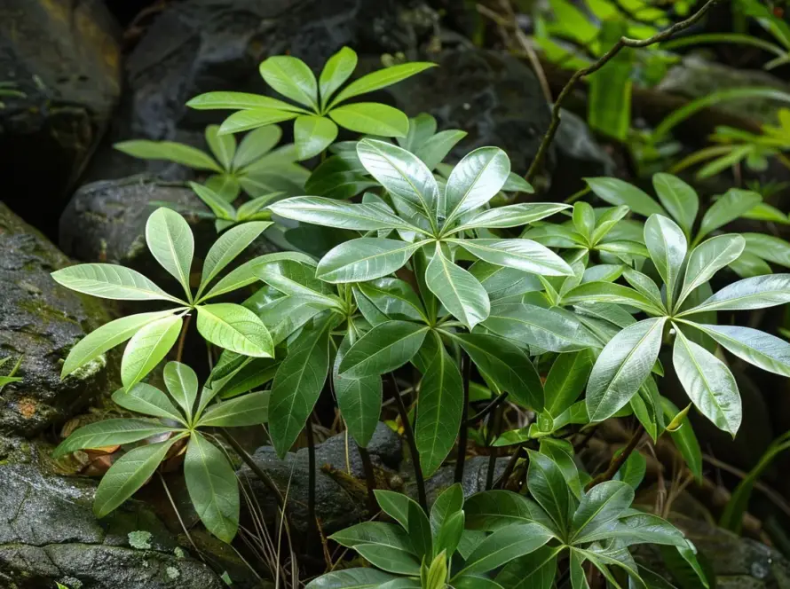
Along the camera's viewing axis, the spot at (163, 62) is 63.6 inches out.
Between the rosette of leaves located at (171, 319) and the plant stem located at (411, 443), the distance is 10.2 inches.
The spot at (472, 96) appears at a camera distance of 61.1 inches.
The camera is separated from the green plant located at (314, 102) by 43.0 inches.
